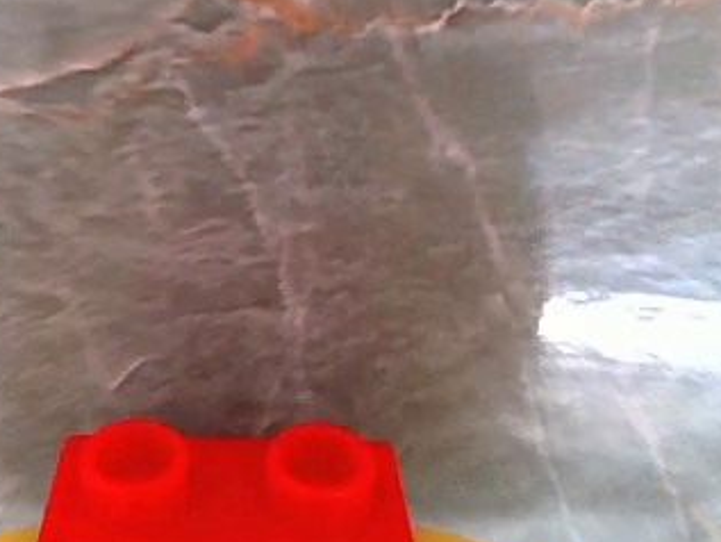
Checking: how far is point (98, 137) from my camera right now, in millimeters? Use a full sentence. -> Point (98, 137) has a depth from the camera of 80 mm.
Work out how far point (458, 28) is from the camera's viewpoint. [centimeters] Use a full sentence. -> From the lens, point (458, 28) is about 7.8 cm away.
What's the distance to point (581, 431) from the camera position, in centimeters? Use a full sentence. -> Point (581, 431) appears at a camera distance of 9.9 cm.
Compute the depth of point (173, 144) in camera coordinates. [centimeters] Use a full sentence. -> The camera is separated from point (173, 144) by 8.1 cm.
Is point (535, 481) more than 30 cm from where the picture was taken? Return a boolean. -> False
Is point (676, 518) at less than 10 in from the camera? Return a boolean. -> True
